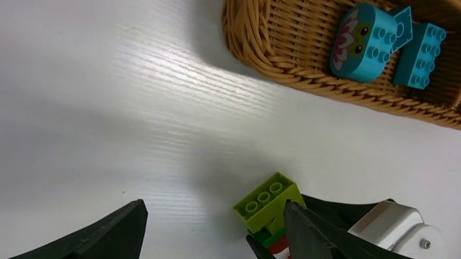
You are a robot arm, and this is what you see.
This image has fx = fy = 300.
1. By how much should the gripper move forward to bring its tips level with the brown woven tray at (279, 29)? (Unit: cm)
17.1 centimetres.
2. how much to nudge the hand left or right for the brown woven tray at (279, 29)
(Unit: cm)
Right 5.3 centimetres.
